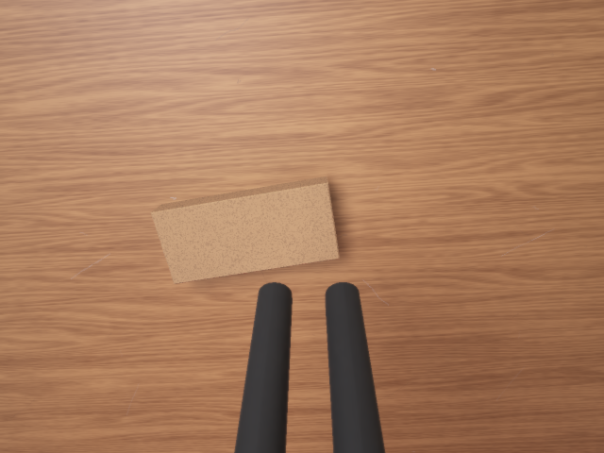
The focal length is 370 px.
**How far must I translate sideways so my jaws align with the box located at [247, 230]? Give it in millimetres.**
37 mm left.

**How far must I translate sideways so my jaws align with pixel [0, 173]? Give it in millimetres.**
199 mm left.

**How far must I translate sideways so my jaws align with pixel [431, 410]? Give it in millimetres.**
103 mm right.

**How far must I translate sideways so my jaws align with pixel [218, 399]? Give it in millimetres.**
71 mm left.

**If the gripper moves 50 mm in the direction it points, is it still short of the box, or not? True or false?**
True.

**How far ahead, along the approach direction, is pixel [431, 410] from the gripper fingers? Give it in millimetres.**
Approximately 60 mm.

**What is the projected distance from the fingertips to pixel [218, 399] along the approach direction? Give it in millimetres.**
Approximately 62 mm.

